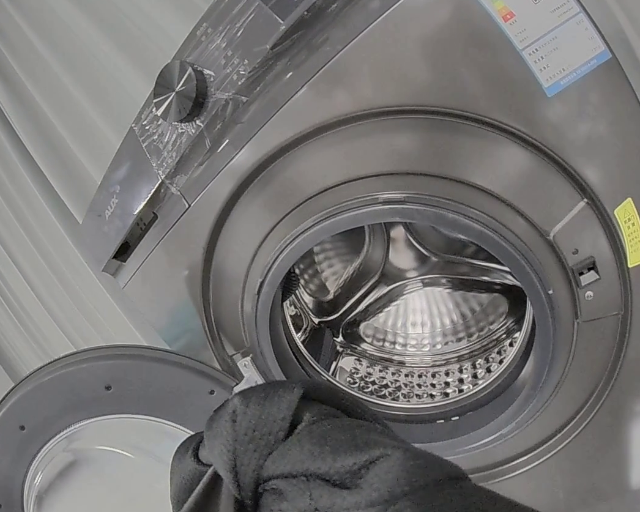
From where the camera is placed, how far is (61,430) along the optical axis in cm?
26.1

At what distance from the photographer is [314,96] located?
24.8 cm

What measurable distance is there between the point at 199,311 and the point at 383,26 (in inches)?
14.07

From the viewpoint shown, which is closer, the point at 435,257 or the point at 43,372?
the point at 43,372

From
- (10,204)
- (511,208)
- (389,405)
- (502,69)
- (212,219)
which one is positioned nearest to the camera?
(502,69)

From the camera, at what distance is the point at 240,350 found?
0.402 metres

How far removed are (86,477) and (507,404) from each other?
0.493 metres

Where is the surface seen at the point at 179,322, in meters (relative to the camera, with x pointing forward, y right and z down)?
(0.404, -0.192, 0.090)

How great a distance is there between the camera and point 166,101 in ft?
0.872

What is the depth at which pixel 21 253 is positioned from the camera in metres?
1.325

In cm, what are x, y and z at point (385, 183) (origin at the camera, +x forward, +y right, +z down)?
(27.3, 5.6, -6.1)

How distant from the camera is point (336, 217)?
0.288 metres

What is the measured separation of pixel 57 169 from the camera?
102.6 centimetres

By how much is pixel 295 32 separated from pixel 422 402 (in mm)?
472

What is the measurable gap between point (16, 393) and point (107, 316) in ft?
3.871

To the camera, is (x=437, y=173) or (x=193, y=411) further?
(x=193, y=411)

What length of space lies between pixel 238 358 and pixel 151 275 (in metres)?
0.165

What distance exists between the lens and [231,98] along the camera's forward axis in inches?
10.16

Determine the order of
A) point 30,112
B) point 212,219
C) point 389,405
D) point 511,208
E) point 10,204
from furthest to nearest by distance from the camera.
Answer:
point 10,204 > point 30,112 > point 389,405 > point 212,219 > point 511,208

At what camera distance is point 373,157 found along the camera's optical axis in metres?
0.266

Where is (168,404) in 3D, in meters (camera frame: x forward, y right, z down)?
(0.330, -0.179, 0.180)

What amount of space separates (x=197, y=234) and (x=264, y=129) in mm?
138

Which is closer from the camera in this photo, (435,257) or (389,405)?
(389,405)
